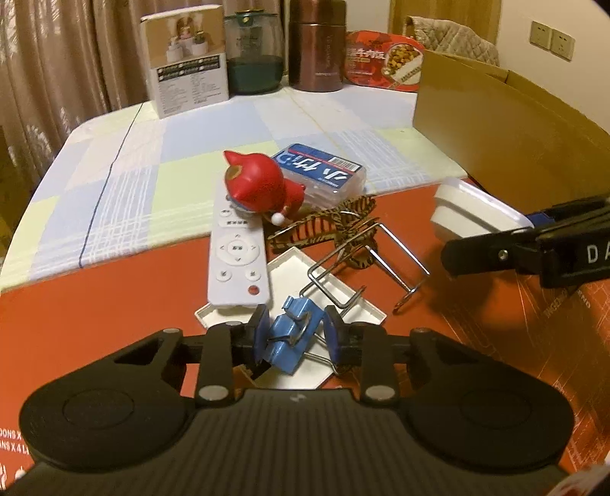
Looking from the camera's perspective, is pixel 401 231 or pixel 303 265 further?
pixel 401 231

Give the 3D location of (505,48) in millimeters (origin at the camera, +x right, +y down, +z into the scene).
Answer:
(727, -678, 614)

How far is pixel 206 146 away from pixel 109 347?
26.6 cm

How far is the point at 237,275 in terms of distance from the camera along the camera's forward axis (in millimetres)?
182

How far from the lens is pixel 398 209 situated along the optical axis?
25.7 centimetres

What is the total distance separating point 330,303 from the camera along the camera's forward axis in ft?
0.607

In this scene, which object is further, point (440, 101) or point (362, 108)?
point (362, 108)

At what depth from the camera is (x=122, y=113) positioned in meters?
0.456

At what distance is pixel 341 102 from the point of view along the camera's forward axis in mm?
453

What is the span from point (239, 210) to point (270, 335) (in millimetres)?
111

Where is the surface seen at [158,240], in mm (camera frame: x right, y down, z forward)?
(-119, -1, 223)

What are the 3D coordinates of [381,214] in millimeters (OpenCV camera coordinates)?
(76, -25, 251)

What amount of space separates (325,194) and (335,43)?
39.4cm

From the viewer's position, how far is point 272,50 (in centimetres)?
43.5

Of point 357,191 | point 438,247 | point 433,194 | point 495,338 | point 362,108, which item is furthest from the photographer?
point 362,108

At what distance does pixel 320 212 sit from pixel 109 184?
25.2 centimetres

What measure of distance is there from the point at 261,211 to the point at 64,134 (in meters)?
1.526

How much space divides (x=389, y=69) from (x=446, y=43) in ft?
0.893

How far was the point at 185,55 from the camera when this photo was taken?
363 mm

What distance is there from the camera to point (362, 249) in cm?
21.7

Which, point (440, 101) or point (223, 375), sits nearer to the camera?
point (223, 375)

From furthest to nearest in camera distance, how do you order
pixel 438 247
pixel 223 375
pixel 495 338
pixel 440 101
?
pixel 440 101 > pixel 438 247 > pixel 495 338 > pixel 223 375

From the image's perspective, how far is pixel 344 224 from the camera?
0.761 ft
